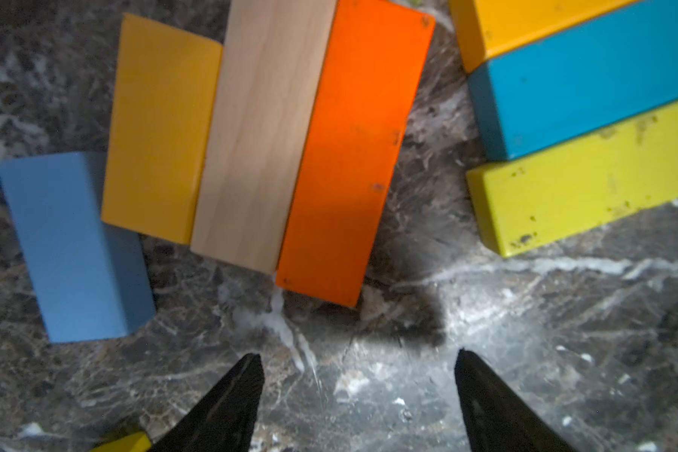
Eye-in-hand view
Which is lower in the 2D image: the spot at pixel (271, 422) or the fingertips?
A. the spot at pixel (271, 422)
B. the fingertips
A
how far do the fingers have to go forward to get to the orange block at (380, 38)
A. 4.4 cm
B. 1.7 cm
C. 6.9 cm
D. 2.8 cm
D
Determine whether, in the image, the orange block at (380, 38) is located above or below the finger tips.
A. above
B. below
A
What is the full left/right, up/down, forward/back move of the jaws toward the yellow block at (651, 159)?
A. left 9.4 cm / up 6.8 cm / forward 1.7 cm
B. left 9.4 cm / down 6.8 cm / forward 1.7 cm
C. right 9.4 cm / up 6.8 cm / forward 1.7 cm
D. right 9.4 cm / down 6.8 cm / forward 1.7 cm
C
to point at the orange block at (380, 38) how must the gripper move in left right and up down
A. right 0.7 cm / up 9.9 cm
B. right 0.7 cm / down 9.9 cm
A
